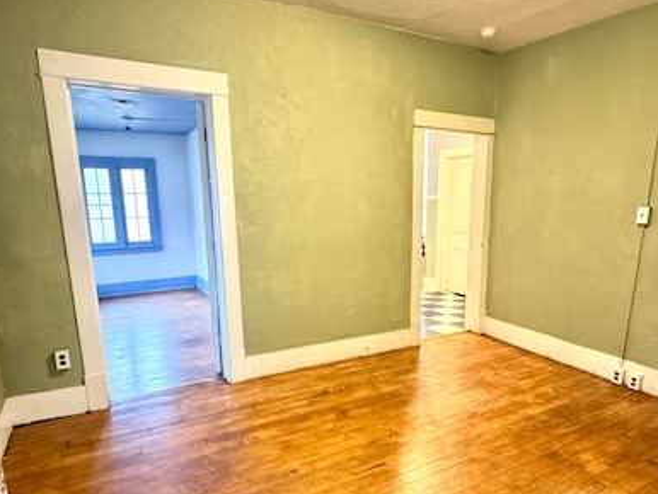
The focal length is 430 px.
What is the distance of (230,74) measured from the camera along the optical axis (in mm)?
2948

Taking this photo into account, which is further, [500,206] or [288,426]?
[500,206]

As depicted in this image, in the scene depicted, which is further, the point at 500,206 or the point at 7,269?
the point at 500,206

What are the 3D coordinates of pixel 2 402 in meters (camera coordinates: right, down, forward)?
(-1.81, 0.88, 2.40)

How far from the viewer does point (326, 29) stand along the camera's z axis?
322 centimetres

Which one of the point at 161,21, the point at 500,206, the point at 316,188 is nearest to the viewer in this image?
the point at 161,21

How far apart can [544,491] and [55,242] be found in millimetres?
2893

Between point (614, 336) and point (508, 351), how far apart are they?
851mm

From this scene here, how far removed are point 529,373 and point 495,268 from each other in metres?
1.15

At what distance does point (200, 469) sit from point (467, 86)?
3538mm

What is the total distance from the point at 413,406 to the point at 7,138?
109 inches

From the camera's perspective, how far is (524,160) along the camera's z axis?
3735 millimetres

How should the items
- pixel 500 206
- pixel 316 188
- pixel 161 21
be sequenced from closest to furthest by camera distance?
pixel 161 21 → pixel 316 188 → pixel 500 206

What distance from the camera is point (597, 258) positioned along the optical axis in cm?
317

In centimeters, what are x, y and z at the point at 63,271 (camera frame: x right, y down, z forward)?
(-155, 16, 261)

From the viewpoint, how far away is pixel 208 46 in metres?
2.88

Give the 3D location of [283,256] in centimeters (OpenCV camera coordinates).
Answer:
(-32, 9, 322)

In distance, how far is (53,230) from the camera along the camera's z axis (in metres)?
2.57

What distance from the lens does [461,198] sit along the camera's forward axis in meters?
5.92

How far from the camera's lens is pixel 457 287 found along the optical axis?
6.02m

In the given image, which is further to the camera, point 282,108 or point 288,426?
point 282,108

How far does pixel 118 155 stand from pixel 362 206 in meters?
4.72

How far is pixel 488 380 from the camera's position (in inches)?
120
